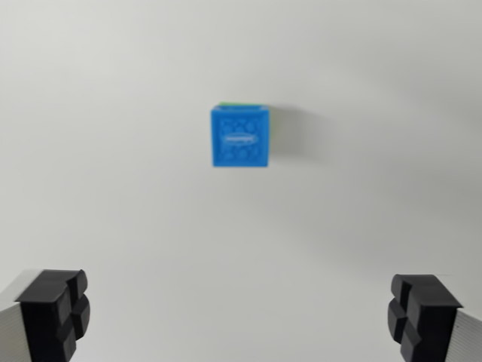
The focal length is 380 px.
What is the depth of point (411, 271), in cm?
50.4
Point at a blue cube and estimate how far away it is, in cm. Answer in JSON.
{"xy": [239, 127], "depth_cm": 35.1}
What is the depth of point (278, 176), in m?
0.469
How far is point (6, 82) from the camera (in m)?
0.439
